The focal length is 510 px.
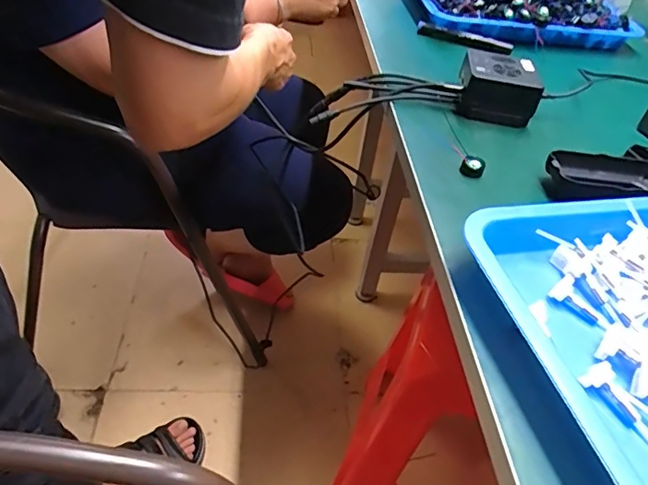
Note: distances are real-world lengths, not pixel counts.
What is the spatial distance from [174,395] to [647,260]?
0.972 m

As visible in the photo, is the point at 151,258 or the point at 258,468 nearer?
the point at 258,468

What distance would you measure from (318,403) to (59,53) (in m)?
0.810

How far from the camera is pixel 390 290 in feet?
4.391

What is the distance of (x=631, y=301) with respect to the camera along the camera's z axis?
13.94 inches

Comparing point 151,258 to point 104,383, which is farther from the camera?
point 151,258

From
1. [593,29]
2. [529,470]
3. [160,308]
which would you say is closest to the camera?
[529,470]

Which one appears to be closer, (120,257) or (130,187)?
(130,187)

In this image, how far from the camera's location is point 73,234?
135.4cm

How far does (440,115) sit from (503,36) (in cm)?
26.5

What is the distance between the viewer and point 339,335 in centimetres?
124.8

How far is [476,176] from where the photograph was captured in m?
0.478

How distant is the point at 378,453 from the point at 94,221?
62.8 centimetres

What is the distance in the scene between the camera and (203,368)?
1.162m

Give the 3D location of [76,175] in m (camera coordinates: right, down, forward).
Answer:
(-0.403, -0.109, 0.837)

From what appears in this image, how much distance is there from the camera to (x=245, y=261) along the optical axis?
1216mm

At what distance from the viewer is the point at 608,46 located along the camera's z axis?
77.4 cm

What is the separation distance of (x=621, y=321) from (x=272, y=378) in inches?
35.01

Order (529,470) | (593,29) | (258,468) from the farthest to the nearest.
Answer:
(258,468) → (593,29) → (529,470)

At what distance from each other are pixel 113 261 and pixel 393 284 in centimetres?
75.0

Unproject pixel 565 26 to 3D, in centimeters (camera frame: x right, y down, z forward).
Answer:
(34.6, -31.0, 73.6)

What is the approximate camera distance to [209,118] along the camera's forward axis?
0.376 m

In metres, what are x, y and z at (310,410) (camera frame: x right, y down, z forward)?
(-0.029, 0.360, 1.100)
